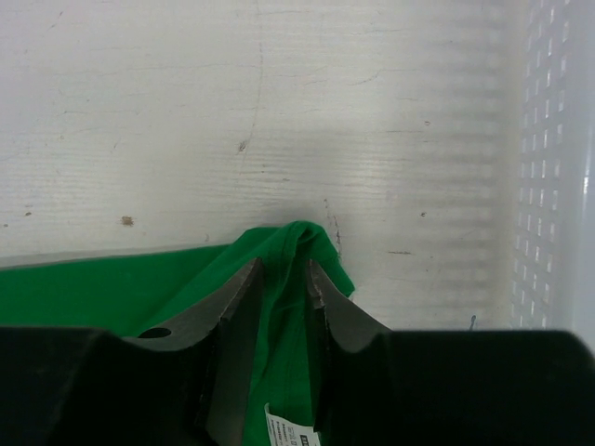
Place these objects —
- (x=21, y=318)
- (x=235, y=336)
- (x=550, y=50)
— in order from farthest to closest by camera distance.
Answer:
(x=21, y=318) > (x=550, y=50) > (x=235, y=336)

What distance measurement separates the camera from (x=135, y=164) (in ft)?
0.619

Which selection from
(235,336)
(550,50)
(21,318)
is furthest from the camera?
(21,318)

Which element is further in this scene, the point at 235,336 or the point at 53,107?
the point at 53,107

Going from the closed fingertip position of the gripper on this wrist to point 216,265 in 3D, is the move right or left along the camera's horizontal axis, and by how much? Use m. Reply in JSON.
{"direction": "left", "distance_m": 0.035}

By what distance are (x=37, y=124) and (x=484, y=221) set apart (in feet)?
0.775

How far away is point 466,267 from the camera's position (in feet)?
0.609

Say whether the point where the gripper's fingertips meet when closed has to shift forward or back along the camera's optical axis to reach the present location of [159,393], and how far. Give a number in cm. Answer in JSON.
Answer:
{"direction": "back", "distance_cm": 9.9}

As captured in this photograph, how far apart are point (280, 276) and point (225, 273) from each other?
2.9 centimetres

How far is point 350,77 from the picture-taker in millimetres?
177

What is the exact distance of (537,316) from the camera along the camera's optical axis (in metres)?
0.186

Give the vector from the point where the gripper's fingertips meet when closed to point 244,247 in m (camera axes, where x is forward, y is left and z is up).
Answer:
(0.035, 0.020, 0.007)

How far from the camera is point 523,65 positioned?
0.561 ft

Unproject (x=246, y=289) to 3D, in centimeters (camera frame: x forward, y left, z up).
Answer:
(11.2, 1.6, -1.9)

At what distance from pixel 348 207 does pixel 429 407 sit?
15.7 cm

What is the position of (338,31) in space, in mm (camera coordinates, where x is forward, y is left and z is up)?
(175, -20, 95)

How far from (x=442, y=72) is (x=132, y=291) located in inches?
7.56

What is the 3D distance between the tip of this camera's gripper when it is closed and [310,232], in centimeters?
3.4

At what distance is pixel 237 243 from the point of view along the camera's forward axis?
0.185 meters

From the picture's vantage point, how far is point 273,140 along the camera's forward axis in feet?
0.601

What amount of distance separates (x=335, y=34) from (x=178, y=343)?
16.4cm

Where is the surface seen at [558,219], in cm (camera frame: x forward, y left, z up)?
(17.8, -12.9, 0.4)

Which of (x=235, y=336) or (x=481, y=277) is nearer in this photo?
(x=235, y=336)

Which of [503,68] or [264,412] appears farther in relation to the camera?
[264,412]

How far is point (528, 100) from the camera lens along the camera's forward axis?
0.567 ft

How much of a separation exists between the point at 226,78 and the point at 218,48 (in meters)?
0.015

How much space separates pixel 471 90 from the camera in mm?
174
